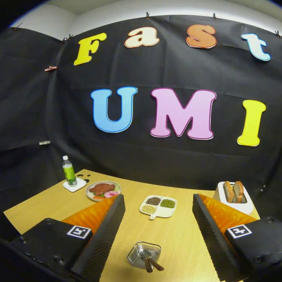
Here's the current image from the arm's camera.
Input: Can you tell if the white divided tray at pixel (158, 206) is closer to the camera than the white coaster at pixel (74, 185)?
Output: Yes
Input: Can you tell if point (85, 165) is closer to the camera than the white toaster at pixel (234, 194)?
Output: No
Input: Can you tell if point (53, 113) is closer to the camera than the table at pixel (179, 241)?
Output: No
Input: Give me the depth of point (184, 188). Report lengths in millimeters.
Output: 771
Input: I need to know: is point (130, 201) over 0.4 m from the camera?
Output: Yes
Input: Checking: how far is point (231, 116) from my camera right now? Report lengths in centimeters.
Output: 58.1
